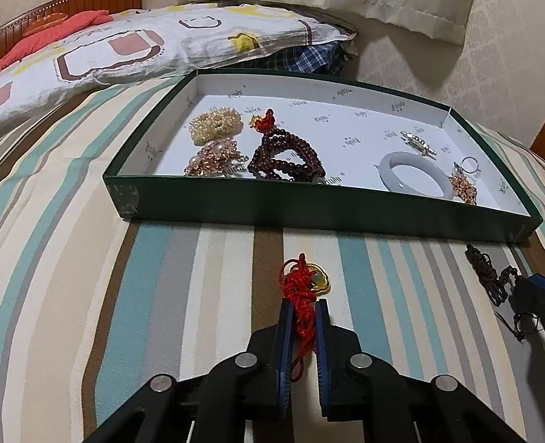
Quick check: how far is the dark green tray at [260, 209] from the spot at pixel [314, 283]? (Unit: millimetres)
51 mm
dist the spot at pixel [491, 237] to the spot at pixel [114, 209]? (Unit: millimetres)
286 mm
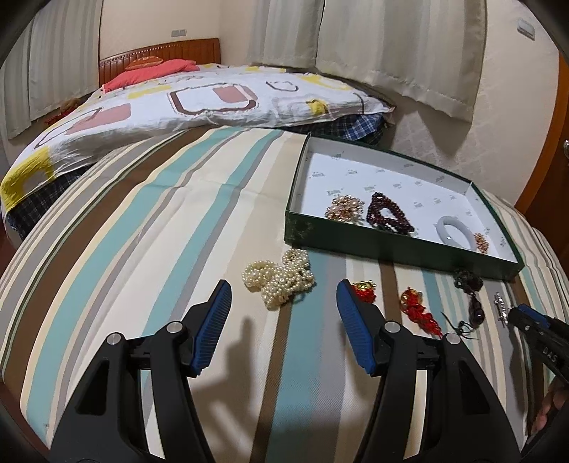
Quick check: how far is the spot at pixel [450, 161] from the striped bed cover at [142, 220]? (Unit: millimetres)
1074 mm
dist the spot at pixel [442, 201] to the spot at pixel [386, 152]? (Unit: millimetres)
125 mm
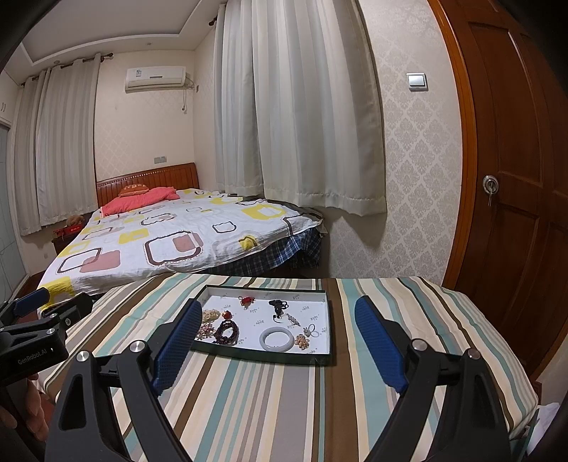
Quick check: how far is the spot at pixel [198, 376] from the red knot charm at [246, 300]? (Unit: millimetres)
248 mm
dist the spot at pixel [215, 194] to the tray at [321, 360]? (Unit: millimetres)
2021 mm
